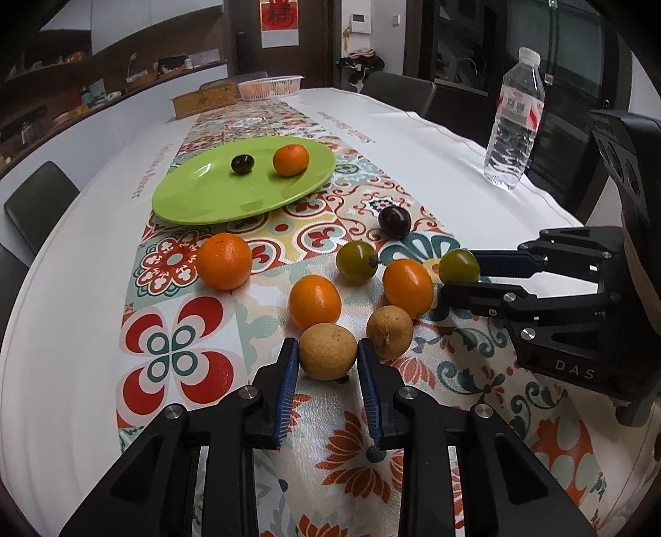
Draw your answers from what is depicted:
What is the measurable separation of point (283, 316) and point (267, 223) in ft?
0.329

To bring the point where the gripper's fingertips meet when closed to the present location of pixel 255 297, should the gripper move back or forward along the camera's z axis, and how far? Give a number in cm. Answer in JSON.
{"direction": "forward", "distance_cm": 3.6}

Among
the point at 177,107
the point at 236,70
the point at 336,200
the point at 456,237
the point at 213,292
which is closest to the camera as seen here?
the point at 213,292

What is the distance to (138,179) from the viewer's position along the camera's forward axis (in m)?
0.333

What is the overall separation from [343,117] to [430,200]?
1.235ft

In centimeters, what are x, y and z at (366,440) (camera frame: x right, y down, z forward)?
(1.9, 7.9, 10.8)

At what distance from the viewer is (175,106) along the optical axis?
26.14 inches

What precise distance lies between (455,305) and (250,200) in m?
0.207

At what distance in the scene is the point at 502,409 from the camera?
11.0 cm

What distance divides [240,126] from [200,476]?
605mm

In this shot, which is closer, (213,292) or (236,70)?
(213,292)

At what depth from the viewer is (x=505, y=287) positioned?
0.368ft

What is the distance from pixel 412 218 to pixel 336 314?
13.7cm

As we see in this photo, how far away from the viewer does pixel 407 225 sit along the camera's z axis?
0.195 m

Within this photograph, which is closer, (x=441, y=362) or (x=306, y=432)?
(x=306, y=432)

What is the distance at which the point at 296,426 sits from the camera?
113mm

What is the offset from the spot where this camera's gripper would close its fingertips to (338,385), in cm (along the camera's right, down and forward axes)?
(0.6, 2.1, -0.3)

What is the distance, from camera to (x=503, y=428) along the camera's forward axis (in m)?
0.052

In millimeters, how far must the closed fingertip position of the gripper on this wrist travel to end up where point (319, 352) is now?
28

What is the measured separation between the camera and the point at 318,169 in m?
0.255

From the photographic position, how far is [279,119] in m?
0.488

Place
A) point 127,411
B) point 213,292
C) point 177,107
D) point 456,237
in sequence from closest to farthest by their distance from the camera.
point 127,411, point 213,292, point 456,237, point 177,107

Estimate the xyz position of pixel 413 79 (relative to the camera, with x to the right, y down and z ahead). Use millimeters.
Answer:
(258, -606, 555)

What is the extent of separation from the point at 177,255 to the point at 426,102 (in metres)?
0.694

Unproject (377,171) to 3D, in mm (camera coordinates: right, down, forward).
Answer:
(62, -136, 291)

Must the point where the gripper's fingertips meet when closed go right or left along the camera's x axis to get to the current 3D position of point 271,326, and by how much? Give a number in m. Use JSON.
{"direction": "left", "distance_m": 0.034}

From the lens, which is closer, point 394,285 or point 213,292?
point 394,285
